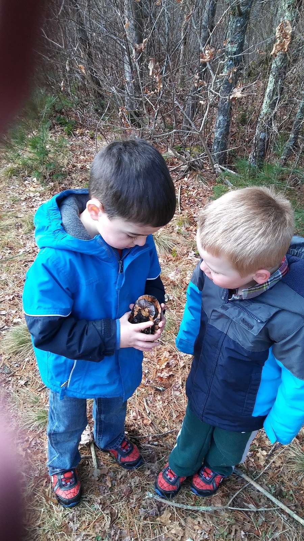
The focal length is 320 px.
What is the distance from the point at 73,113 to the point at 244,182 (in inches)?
202

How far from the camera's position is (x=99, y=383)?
1754 mm

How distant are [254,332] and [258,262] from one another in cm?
33

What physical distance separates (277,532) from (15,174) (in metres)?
6.33

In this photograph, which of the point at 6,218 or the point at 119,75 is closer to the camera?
the point at 6,218

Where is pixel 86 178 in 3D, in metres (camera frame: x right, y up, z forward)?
(-1.23, 1.73, 5.98)

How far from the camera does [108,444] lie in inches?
92.8

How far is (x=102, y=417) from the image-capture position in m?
2.18

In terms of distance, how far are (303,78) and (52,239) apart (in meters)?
5.16

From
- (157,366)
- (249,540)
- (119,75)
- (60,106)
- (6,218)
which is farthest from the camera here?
(60,106)

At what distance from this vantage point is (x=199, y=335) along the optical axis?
6.46 ft

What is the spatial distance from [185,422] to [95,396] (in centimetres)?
72

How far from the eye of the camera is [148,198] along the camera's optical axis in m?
1.34

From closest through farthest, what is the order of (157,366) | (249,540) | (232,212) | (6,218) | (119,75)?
(232,212), (249,540), (157,366), (6,218), (119,75)

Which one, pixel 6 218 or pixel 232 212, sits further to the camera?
pixel 6 218

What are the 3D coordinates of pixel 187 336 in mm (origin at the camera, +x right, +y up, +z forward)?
(234, -435, 2105)

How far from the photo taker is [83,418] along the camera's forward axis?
6.59ft

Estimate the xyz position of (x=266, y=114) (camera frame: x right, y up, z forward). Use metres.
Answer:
(1.90, 2.60, 5.29)

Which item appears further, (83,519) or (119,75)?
(119,75)

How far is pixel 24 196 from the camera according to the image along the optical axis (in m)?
5.62

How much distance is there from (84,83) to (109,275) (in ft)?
24.0

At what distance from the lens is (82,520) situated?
85.2 inches

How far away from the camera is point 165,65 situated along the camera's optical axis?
18.3 feet
